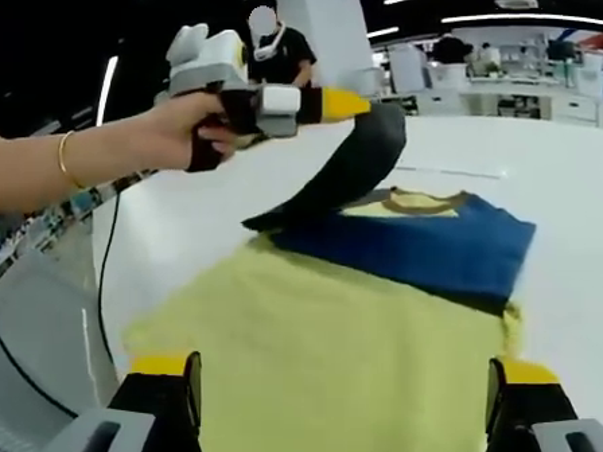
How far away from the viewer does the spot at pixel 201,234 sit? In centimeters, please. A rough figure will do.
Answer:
Depth: 50 cm.
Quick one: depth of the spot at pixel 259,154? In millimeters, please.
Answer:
Maybe 1069 mm.
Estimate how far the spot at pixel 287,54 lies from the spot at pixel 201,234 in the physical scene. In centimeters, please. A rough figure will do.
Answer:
It's about 138 cm.
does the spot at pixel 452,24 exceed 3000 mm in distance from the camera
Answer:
Yes
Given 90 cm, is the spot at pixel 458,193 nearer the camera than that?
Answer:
Yes
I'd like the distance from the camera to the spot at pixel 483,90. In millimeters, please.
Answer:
It's 1833 mm away.
